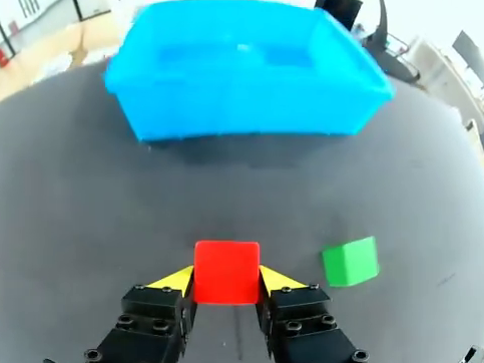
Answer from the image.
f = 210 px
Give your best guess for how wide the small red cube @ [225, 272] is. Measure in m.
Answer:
~0.034 metres
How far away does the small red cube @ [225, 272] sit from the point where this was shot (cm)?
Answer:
~10.2 centimetres
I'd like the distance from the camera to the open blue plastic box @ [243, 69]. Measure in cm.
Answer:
~11.5 centimetres
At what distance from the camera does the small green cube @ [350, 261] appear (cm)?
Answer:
~11.8 centimetres
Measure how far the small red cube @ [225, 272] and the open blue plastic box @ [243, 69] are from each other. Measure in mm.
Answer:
~116 millimetres
